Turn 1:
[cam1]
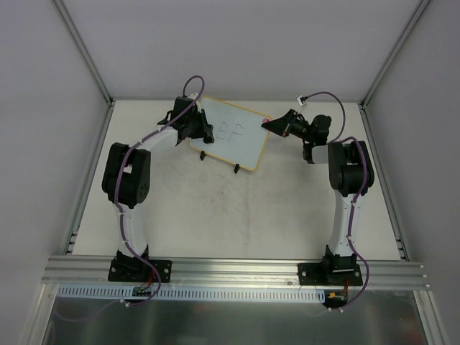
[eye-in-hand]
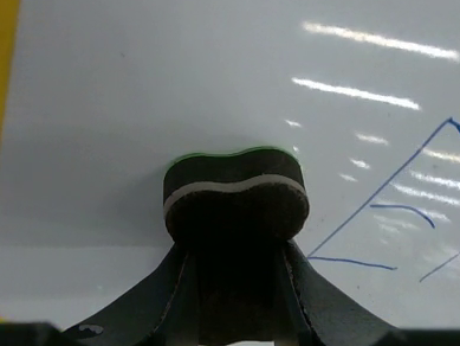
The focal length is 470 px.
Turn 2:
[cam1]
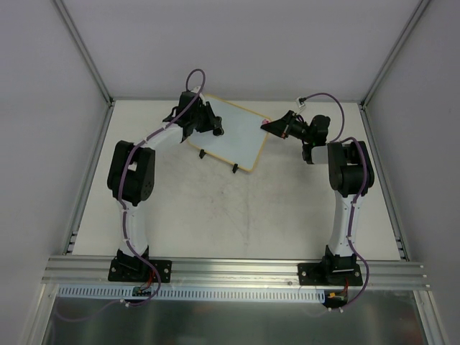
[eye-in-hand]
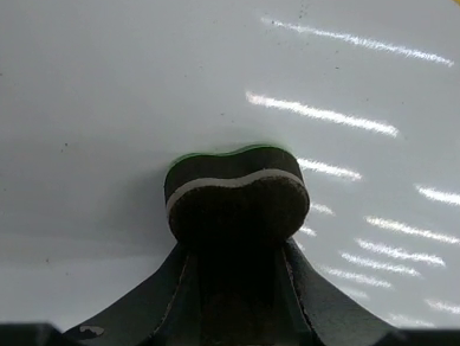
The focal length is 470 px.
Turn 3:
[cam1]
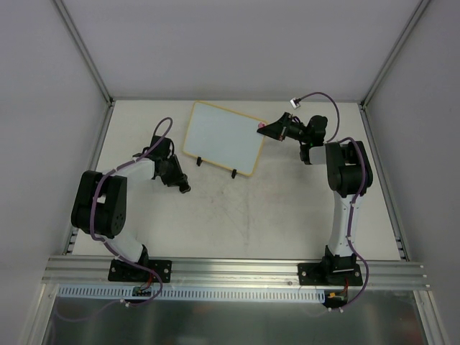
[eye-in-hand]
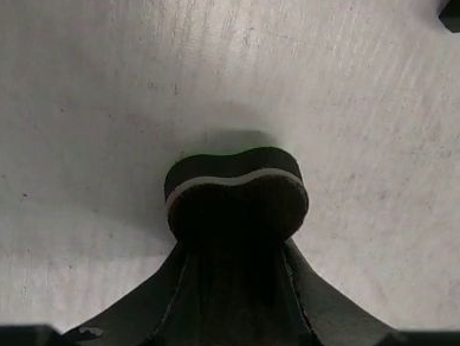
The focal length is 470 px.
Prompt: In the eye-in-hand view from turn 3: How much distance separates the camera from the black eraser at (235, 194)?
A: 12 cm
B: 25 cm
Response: A

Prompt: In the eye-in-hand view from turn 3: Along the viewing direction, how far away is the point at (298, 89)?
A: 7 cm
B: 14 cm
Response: B

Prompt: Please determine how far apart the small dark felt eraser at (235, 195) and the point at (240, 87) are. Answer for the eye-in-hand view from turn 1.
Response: 3 cm

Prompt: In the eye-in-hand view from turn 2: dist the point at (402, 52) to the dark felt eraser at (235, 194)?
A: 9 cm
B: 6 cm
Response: B

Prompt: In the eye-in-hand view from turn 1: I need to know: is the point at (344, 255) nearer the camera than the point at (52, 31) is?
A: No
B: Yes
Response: A

